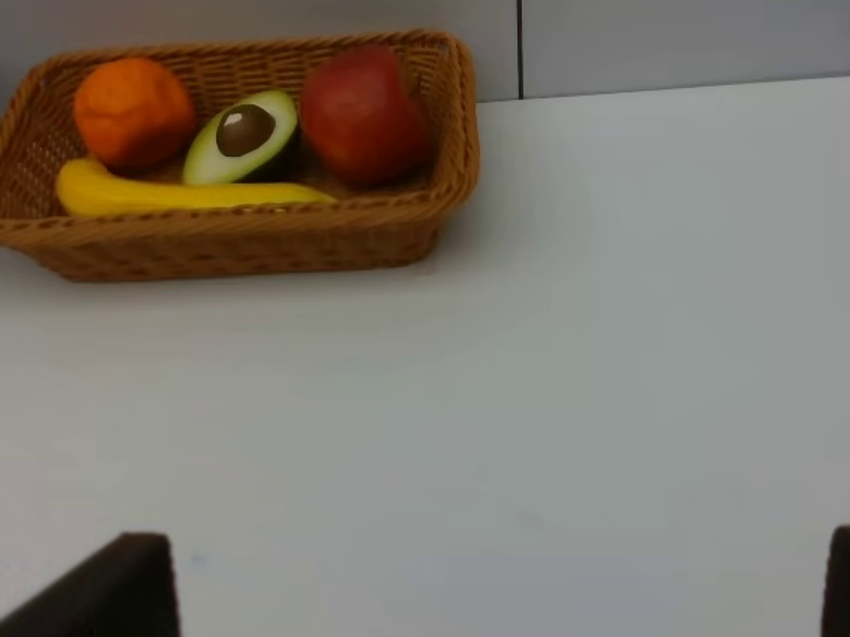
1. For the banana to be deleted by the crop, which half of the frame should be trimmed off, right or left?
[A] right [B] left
[B]
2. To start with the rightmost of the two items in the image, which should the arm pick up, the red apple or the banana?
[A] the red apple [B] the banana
[A]
